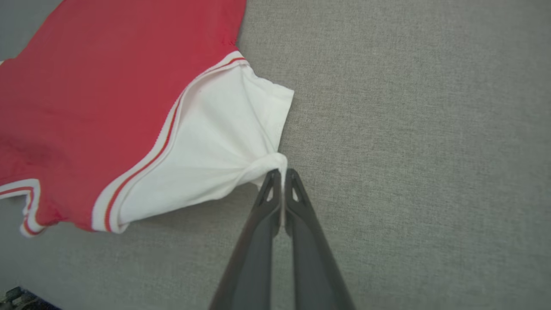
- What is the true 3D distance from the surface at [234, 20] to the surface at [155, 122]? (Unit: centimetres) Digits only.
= 12.7
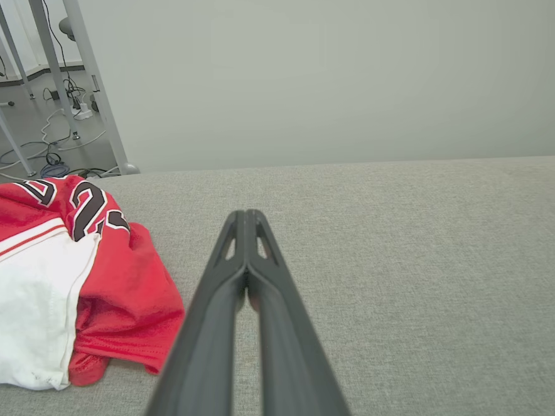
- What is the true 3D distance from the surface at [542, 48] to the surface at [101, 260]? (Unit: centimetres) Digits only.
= 80.3
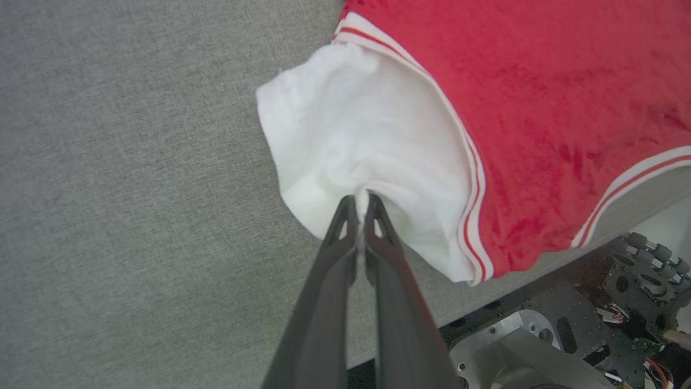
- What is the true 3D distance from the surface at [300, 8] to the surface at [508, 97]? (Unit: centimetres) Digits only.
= 12.4
